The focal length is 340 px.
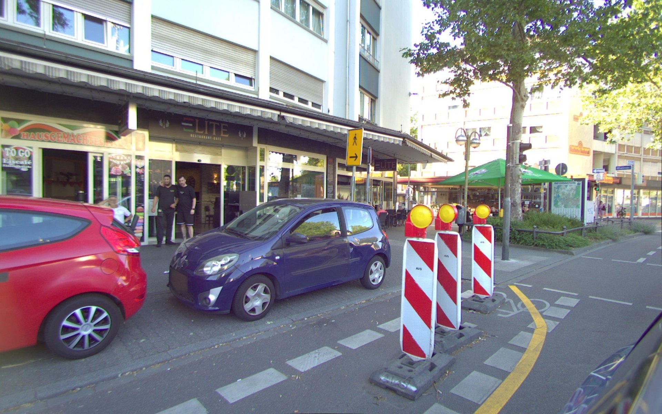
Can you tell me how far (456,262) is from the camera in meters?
8.29

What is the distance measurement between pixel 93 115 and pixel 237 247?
20.3 ft

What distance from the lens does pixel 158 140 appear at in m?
9.57

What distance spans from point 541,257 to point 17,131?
40.6 feet

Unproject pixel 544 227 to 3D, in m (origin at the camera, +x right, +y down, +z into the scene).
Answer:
(7.14, 0.78, 11.22)

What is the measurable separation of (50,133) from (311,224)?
6.05 meters

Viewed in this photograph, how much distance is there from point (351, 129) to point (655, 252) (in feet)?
30.9

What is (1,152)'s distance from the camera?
6.93m

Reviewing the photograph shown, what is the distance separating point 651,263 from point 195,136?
39.1 ft

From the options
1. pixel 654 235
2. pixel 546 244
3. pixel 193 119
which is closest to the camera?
pixel 193 119

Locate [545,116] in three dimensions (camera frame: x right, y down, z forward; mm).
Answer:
(18881, -7159, 29540)

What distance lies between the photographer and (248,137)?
34.7 ft

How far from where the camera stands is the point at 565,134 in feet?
94.5

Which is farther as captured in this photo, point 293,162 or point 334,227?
point 293,162

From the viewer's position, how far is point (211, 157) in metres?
10.6

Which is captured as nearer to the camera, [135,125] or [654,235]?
[135,125]

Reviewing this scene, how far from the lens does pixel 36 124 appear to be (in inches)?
287

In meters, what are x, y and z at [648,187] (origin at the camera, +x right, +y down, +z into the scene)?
(33.24, -1.51, 35.35)

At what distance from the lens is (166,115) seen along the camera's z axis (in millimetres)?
9013

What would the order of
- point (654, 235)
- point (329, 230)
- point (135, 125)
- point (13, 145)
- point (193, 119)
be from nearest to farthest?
point (329, 230)
point (13, 145)
point (135, 125)
point (193, 119)
point (654, 235)

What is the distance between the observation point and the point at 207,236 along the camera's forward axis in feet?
15.4

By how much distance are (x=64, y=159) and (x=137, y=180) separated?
18.8ft
